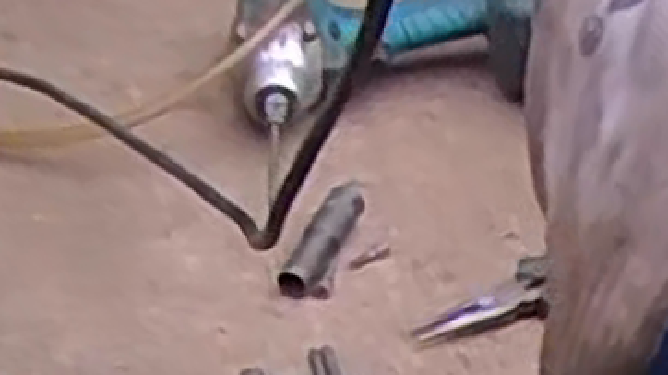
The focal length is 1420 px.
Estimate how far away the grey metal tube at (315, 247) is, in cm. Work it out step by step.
Opposite edges: (356, 183), (290, 297)
Real size: about 7.4 cm
Apparent size = sqrt((356 - 290)^2 + (297 - 183)^2) = 132 px
Depth = focal length * real size / apparent size = 1420 * 7.4 / 132 = 79.6 cm
